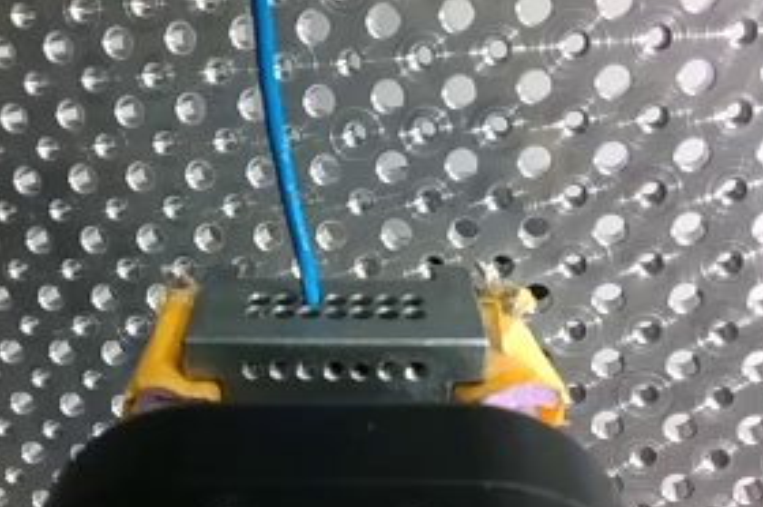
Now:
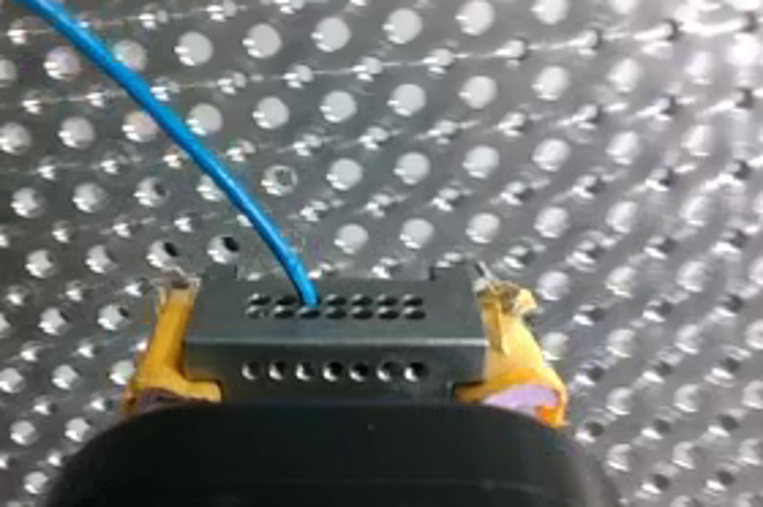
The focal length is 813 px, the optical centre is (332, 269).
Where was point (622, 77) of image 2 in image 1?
out of view
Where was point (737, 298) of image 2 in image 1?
out of view
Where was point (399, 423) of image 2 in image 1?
on the gripper
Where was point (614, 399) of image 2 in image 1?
out of view
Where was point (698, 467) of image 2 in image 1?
out of view
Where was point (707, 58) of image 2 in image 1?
out of view
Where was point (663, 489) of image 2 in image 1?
out of view
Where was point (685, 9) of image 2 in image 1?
out of view
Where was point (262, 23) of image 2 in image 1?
out of view
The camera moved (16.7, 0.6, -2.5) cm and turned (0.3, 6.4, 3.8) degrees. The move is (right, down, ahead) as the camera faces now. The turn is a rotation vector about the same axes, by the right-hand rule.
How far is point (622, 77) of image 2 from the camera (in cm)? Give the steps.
Match in image 1: out of view, so can't triangulate
Estimated depth: about 22.8 cm
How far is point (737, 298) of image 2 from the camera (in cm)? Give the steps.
Match in image 1: out of view, so can't triangulate
Estimated depth: about 24.7 cm
